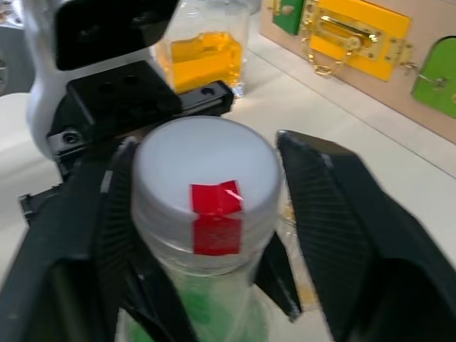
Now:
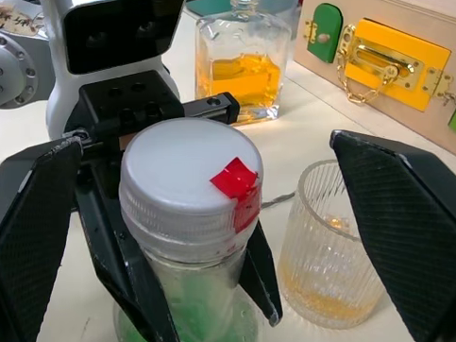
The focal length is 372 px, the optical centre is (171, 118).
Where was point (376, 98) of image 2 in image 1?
[341, 70]
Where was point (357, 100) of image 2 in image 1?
[323, 72]
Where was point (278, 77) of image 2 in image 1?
[241, 54]
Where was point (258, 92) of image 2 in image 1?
[222, 70]
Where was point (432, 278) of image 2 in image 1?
on the gripper
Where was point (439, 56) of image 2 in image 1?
[400, 24]
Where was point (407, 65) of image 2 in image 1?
[369, 35]
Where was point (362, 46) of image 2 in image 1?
[325, 17]
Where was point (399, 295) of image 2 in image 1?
on the gripper
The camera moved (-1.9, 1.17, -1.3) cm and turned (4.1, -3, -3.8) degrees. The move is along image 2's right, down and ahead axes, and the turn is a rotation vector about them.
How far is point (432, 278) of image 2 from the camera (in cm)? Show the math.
Match in image 1: it moves with the camera, so can't triangulate
Estimated depth ~ 6.5 cm
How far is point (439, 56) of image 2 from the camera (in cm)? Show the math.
Match in image 1: (400, 24)
Lens distortion: small
With the camera's turn undone = (400, 24) rotated by (-4.1, 3, 3.8) degrees = (429, 65)
Disparity in x = 429 - 439 = -10 px
Pixels from centre = 429 - 171 = 258 px
Depth = (focal length * move right - pixels from centre * move ahead) / disparity = (372 * (-1.9) - 258 * (-1.3)) / (-10) = (-706.8 - (-335.4)) / (-10) = -371.4 / (-10) = 37.1 cm
